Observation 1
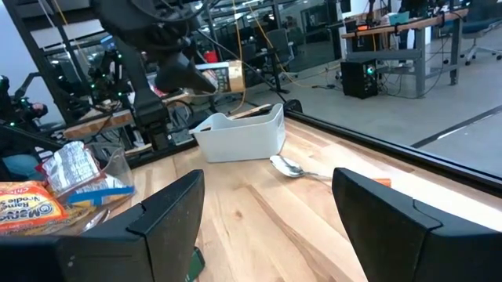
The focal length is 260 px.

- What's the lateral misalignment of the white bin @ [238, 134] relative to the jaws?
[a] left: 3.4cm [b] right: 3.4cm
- [a]
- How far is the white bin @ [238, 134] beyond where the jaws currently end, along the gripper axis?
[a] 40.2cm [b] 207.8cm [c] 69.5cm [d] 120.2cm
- [a]
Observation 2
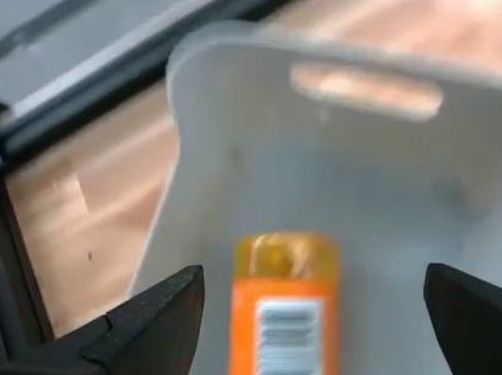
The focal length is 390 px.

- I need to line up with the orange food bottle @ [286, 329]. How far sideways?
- Left: 0.7cm.
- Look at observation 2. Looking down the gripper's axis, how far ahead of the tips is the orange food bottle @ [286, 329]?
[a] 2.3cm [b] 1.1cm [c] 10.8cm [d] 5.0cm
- [a]
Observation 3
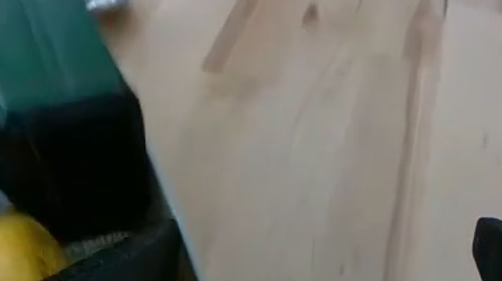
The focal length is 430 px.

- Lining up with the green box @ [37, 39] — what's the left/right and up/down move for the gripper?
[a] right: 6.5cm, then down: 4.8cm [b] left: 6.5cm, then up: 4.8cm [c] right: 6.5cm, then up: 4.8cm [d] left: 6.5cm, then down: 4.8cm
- [b]
